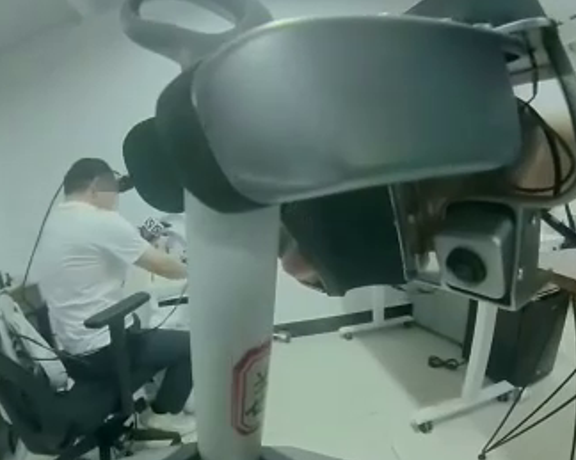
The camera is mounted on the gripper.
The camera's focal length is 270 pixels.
Input: Which would the camera see as farther away: point <393, 333> or point <281, 370>? Format: JSON
Output: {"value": "point <393, 333>"}
Input: Of point <20, 126> and point <447, 441>, which sits deeper in the scene? Format: JSON
Output: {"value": "point <20, 126>"}
Input: please estimate depth for point <319, 400>
(in centimetres) Format: JSON
Output: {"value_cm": 118}
